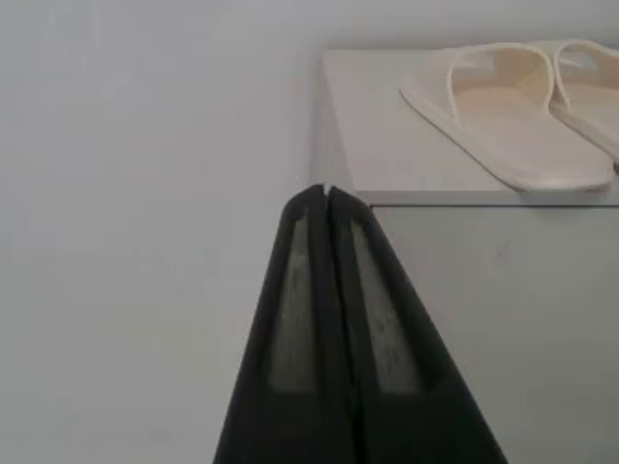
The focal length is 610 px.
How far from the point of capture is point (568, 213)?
328 millimetres

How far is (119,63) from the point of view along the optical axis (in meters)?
0.517

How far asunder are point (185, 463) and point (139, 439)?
0.247 ft

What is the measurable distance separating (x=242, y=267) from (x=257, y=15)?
254 millimetres

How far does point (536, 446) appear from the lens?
0.443 meters

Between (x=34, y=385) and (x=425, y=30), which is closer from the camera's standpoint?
(x=425, y=30)

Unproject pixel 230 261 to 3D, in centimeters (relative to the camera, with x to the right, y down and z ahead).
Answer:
(-8.4, 3.1, 62.7)

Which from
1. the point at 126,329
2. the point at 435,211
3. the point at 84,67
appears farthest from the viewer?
the point at 126,329

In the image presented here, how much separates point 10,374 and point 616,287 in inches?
25.20

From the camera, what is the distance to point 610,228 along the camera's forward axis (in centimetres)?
33.7

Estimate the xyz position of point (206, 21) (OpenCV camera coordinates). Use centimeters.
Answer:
(-8.9, -18.0, 50.8)

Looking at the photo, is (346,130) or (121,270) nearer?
(346,130)

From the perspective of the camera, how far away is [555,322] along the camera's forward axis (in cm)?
37.1

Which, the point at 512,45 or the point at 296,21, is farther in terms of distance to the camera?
the point at 296,21

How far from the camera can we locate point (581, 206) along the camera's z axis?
1.069ft

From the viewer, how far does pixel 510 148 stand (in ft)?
1.074

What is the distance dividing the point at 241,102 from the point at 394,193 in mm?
278

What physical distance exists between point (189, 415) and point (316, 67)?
0.459 meters

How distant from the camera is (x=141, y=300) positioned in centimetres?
64.6

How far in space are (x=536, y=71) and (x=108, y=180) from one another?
15.35 inches

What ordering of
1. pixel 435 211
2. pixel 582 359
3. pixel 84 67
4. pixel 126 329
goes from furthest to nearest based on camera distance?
pixel 126 329 → pixel 84 67 → pixel 582 359 → pixel 435 211

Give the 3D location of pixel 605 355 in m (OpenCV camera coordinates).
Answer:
(0.189, 0.080, 0.393)

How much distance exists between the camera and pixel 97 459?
77.5cm
